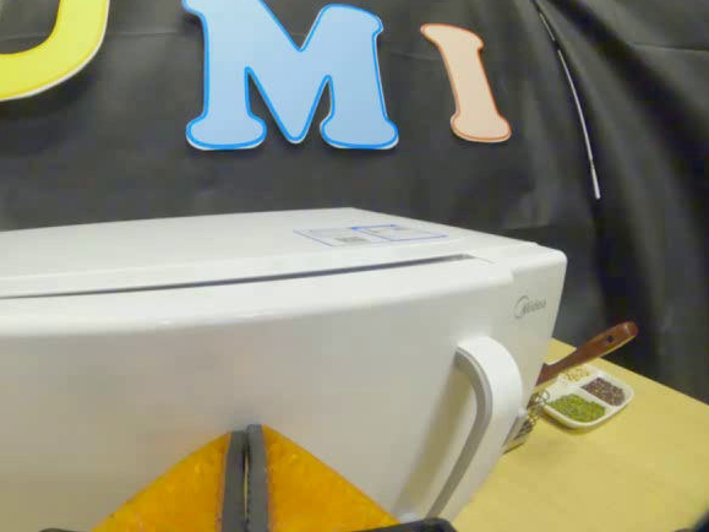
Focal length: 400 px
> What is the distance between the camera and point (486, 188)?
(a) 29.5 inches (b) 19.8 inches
a
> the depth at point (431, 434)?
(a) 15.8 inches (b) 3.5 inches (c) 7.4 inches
c
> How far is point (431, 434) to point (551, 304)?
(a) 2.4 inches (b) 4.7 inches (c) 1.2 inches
b
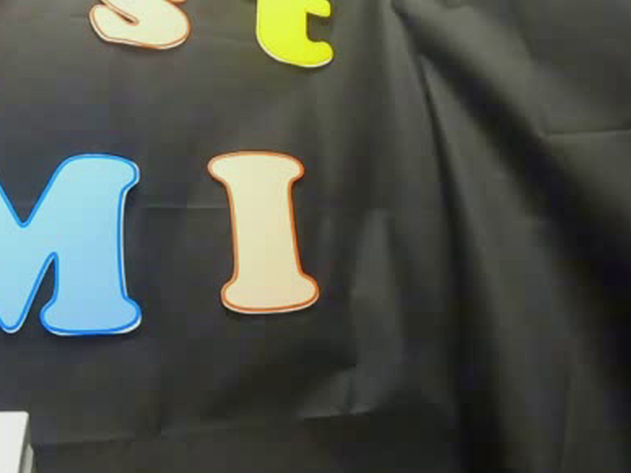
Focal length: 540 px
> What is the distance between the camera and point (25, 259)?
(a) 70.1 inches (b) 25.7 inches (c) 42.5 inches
b
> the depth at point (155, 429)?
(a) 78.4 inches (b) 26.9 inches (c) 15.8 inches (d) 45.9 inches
b
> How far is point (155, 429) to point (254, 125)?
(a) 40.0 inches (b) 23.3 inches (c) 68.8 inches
b
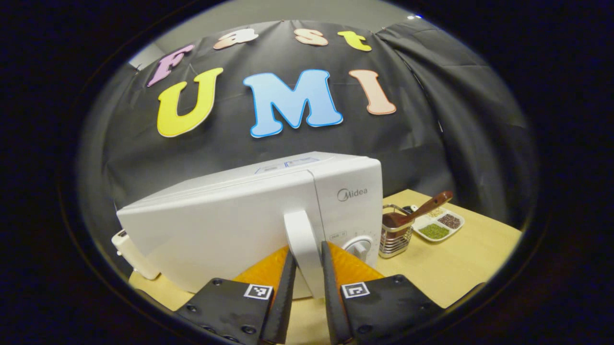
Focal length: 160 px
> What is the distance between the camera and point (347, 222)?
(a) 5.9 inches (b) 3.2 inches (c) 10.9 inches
a
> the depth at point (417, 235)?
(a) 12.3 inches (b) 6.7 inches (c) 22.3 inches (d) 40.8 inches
a
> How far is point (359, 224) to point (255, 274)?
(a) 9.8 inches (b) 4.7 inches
b
